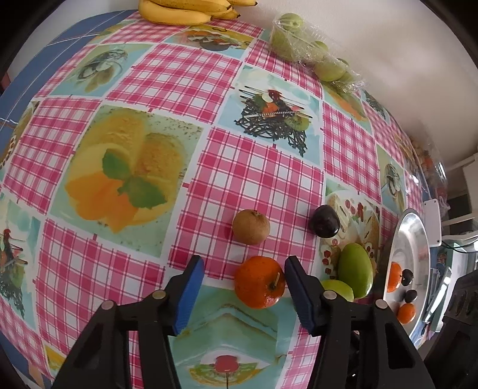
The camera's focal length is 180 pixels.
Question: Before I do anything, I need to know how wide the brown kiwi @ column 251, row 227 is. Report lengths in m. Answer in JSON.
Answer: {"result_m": 0.03}

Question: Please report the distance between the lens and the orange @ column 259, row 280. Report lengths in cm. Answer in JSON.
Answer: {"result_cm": 11}

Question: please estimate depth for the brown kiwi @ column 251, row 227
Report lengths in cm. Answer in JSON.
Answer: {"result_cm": 12}

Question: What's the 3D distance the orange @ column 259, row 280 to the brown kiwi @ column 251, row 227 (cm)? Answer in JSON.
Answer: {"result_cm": 4}

